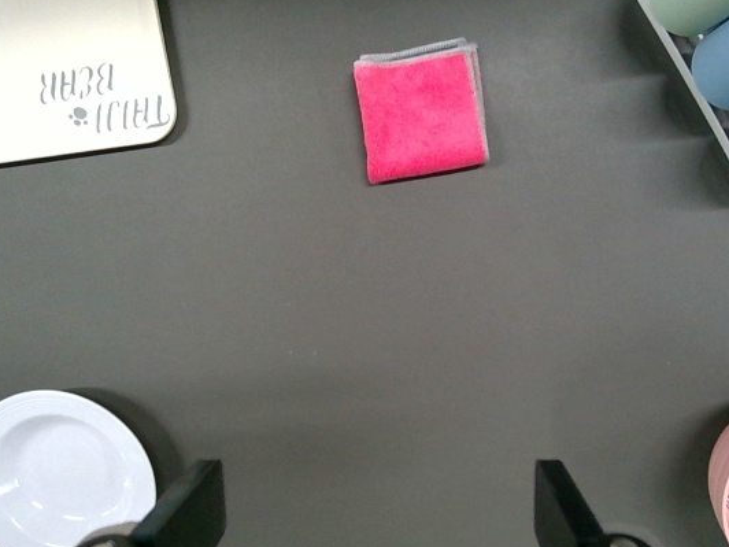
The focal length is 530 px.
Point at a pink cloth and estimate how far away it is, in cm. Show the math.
Location: (419, 96)
Edges: (413, 49), (430, 173)
Size in the image = sqrt((430 - 413)^2 + (173 - 49)^2) = 125 px
Physical size: about 12.1 cm
Depth = focal length * physical size / size in the image = 530 * 12.1 / 125 = 51.3 cm
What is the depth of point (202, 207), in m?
0.558
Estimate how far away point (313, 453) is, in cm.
59.7
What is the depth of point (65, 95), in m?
0.543
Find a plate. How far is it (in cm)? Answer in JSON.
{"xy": [58, 470], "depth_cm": 60.7}
